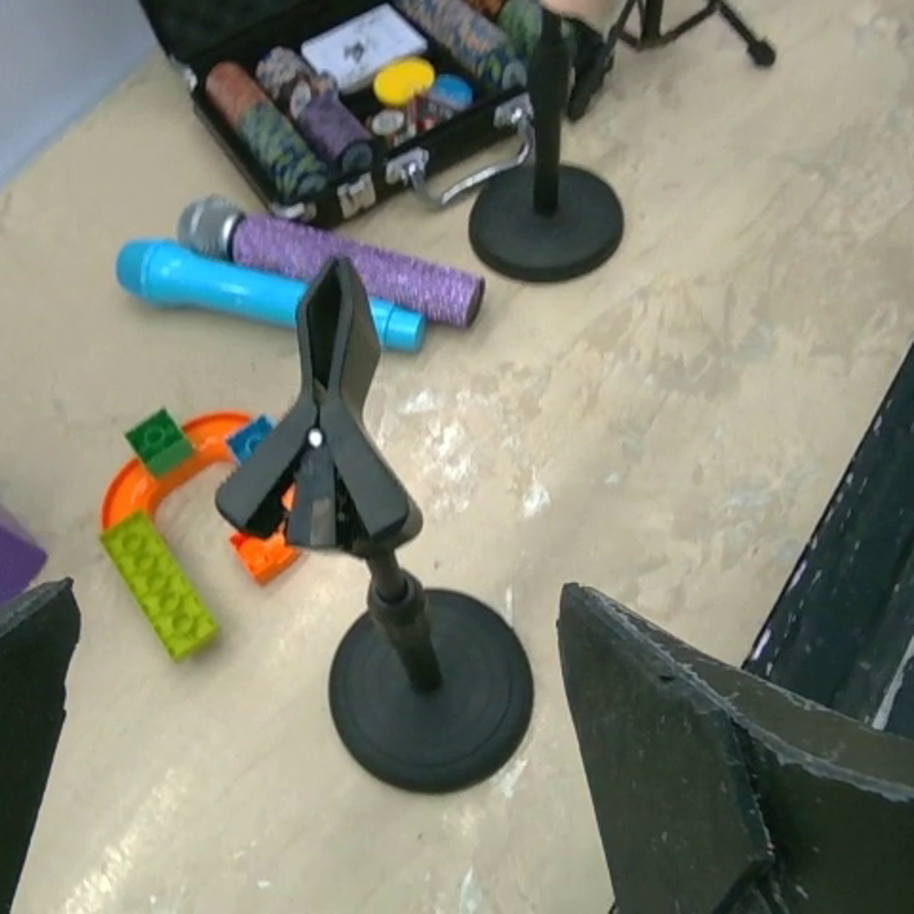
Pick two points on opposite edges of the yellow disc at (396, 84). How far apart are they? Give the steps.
Actual size ≈ 5.3 cm
Opposite edges: (377, 97), (429, 63)
Size in pixels = √((429 - 377)² + (97 - 63)²) = 62 px
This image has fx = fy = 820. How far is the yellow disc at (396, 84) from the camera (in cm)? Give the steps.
Distance = focal length × actual size / size in pixels = 820 × 5.3 / 62 = 70.1 cm
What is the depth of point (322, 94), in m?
0.656
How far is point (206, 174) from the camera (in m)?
0.695
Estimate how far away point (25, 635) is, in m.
0.123
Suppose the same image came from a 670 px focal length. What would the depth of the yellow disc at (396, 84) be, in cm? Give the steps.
Distance = focal length × actual size / size in pixels = 670 × 5.3 / 62 = 57.3 cm
